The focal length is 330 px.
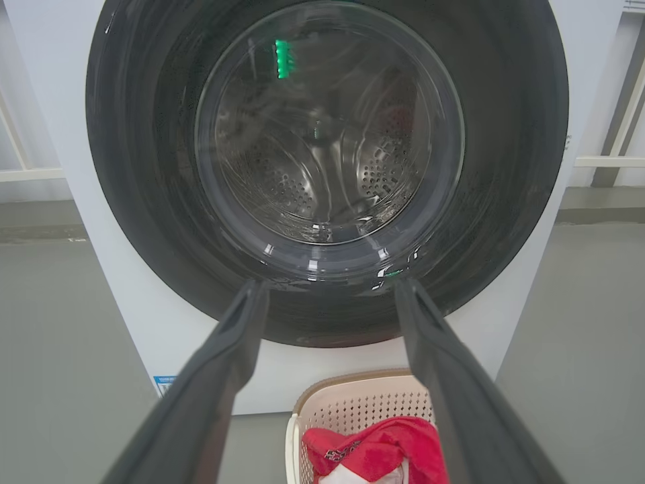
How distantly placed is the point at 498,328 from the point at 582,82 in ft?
1.111

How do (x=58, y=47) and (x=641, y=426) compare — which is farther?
(x=641, y=426)

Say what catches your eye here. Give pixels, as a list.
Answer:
- door [123, 169]

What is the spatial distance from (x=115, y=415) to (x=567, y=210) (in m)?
1.609

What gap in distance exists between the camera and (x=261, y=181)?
425 millimetres

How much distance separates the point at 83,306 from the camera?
0.814 metres

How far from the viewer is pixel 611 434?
56.6 cm

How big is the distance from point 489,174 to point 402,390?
36.7 cm

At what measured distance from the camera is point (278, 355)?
0.551 meters

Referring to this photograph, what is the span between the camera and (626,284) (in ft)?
3.311

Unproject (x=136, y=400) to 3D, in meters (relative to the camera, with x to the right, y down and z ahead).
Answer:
(-0.346, 0.297, 0.597)

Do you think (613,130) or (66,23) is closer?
(66,23)

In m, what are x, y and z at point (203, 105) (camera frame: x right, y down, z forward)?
(-0.124, -0.142, 0.350)

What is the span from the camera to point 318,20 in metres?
0.330

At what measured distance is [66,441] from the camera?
52.6cm

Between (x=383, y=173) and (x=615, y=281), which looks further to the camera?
(x=615, y=281)

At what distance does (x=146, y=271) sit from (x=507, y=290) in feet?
1.630

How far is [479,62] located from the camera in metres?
0.335
